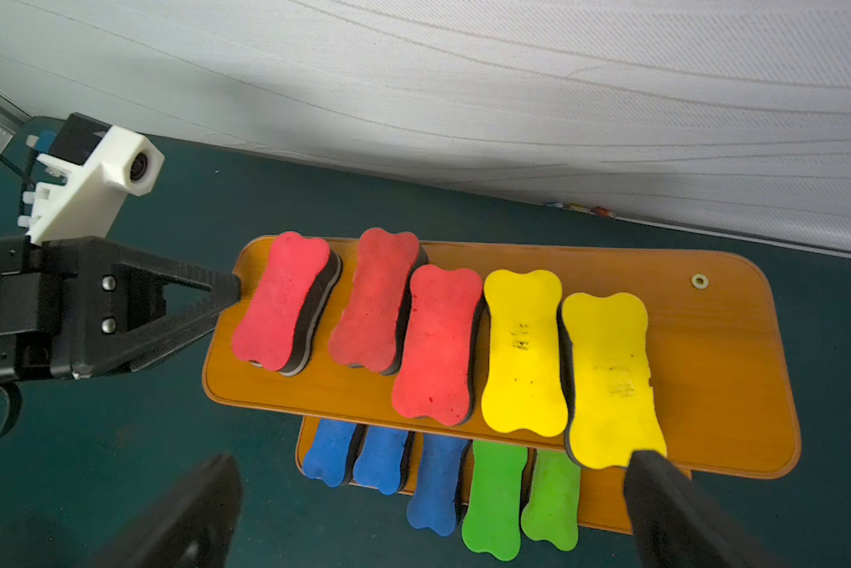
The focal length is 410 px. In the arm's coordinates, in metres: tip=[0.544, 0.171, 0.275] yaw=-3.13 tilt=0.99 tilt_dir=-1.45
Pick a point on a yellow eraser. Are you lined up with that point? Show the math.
Yellow eraser: pixel (521, 395)
Where the gripper would land, going straight down: (478, 496)
Offset right in the image ≈ 0.026 m
Offset up in the image ≈ 0.035 m
Image right, in the arm's axes = (cos(yaw), sin(yaw)) = (cos(-3.13), sin(-3.13)) = (-1.000, -0.012)
Image up, in the arm's axes = (-sin(yaw), cos(yaw)) = (0.012, -1.000)
Move = offset right × image right + offset up × image up = 0.026 × (-1.000, -0.012) + 0.035 × (0.012, -1.000) = (-0.026, -0.035) m
Target = tip + move = (0.544, 0.171) + (-0.026, -0.035) = (0.518, 0.136) m
Length of the move = √((-0.026)² + (-0.035)²) = 0.044 m
Lined up (within 0.02 m)? 0.044 ≥ 0.02, so no
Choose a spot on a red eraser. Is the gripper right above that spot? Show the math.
Red eraser: pixel (435, 384)
Where the gripper would land, going straight down: (478, 496)
Offset right in the image ≈ -0.012 m
Offset up in the image ≈ 0.040 m
Image right, in the arm's axes = (cos(yaw), sin(yaw)) = (cos(-3.13), sin(-3.13)) = (-1.000, -0.012)
Image up, in the arm's axes = (-sin(yaw), cos(yaw)) = (0.012, -1.000)
Move = offset right × image right + offset up × image up = -0.012 × (-1.000, -0.012) + 0.040 × (0.012, -1.000) = (0.012, -0.040) m
Target = tip + move = (0.544, 0.171) + (0.012, -0.040) = (0.556, 0.131) m
Length of the move = √(0.012² + (-0.040)²) = 0.042 m
Lined up (within 0.02 m)? 0.042 ≥ 0.02, so no
